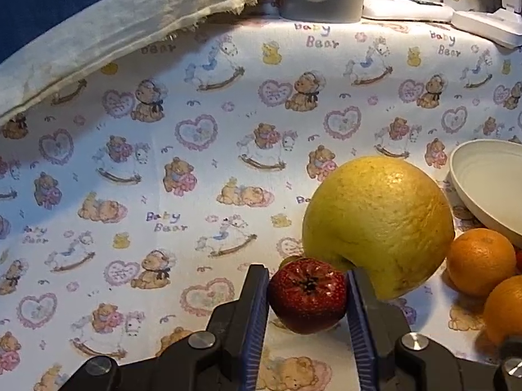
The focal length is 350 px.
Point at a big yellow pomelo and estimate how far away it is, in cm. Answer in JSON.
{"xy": [381, 224], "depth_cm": 16.8}
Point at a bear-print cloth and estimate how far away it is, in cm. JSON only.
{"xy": [91, 204], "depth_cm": 26.9}
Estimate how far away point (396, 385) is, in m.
0.067
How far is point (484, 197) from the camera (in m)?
0.309
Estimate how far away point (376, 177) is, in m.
0.180
